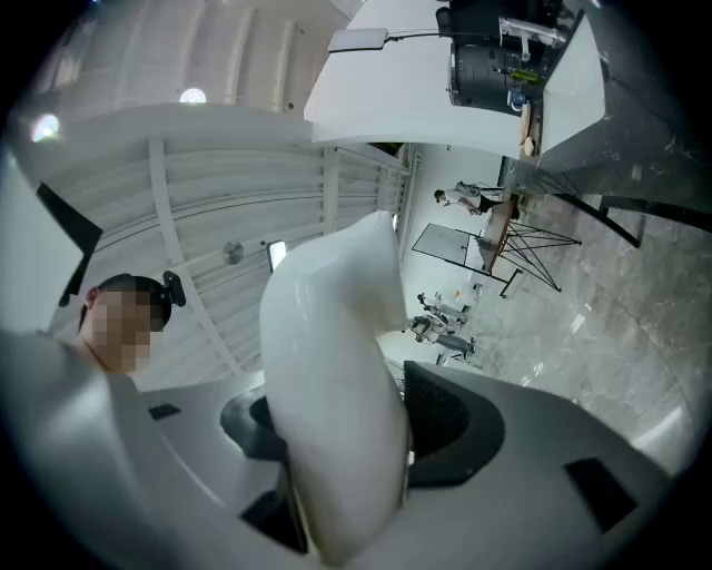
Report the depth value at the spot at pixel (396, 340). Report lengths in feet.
20 ft.
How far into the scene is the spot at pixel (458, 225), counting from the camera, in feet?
14 ft.
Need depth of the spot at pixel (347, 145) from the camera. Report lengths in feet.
6 ft.
